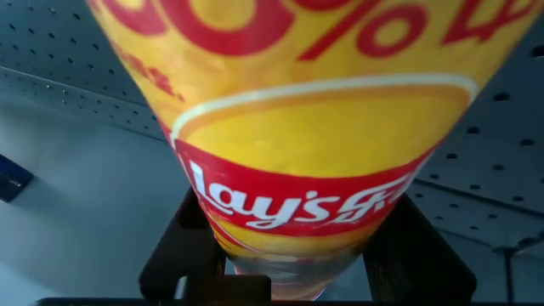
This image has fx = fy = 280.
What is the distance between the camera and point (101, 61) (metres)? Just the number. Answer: 0.249
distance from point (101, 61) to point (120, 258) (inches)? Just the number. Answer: 7.2
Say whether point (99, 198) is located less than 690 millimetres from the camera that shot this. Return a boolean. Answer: true
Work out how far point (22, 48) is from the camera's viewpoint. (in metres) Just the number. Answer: 0.299
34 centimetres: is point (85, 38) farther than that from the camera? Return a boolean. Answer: false
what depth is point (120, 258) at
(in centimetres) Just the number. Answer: 26.3
